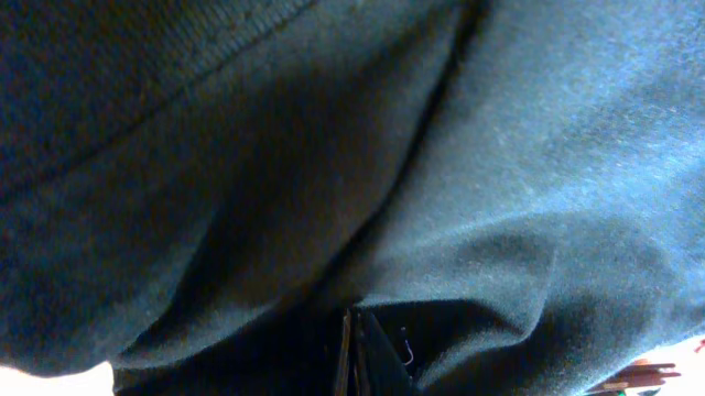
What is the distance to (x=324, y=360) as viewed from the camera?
65 mm

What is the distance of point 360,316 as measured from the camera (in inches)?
3.38

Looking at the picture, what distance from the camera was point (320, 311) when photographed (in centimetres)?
10.6
